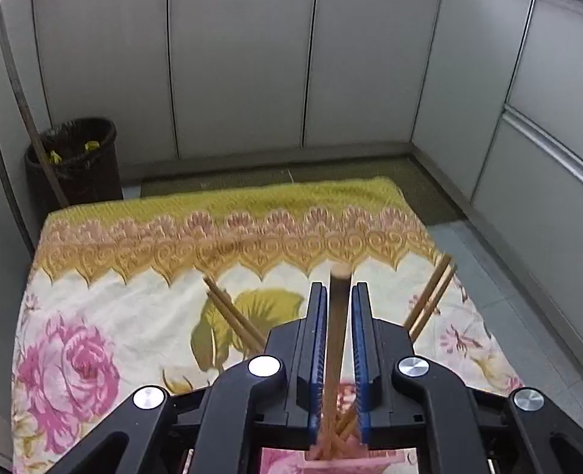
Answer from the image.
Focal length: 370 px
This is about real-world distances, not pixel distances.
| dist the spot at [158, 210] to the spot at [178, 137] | 23.0 in |
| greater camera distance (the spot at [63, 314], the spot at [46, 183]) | The spot at [46, 183] |
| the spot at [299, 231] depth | 21.6 in |
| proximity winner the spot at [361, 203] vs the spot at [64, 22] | The spot at [361, 203] |
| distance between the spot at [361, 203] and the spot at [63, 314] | 18.8 in |
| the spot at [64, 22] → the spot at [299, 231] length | 33.8 in |
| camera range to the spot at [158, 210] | 21.9 in |
